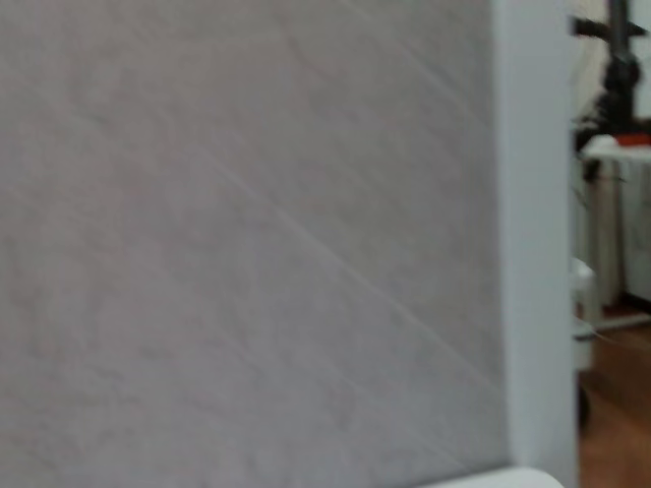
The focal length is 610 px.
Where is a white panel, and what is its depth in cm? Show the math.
Position in the image: (535, 254)
Edges: (499, 244), (570, 243)
Size in pixels = √((570 - 499)² + (244 - 243)²) = 71 px
Physical size ≈ 6.1 cm
Distance from the camera = focal length × physical size / size in pixels = 610 × 6.1 / 71 = 52.4 cm
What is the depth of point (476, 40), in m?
0.48
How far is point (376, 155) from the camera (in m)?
0.48
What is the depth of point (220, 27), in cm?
45.2
